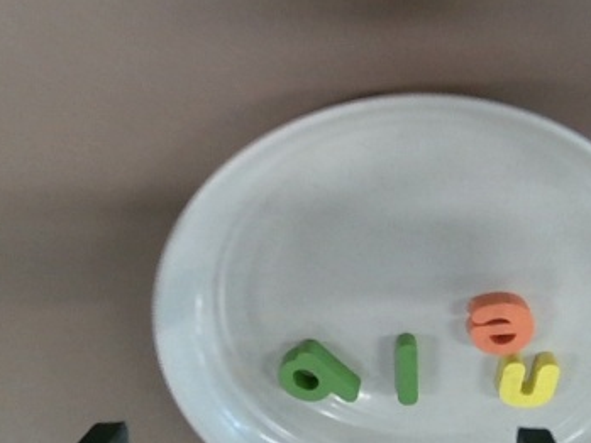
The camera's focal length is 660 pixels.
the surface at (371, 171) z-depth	235 millimetres.
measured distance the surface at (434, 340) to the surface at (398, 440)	56 millimetres.
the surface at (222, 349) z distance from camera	275 millimetres.
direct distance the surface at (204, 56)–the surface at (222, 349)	118 millimetres.
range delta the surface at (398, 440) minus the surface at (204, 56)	62 millimetres.
